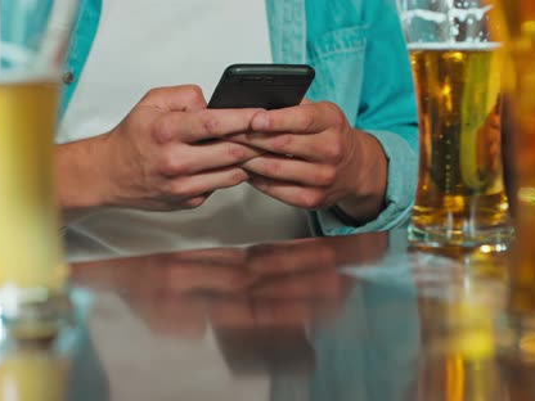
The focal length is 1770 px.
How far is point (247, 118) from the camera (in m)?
1.302
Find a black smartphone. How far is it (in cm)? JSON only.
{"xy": [262, 86], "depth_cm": 125.2}
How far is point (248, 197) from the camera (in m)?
1.607
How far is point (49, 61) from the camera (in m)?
0.848
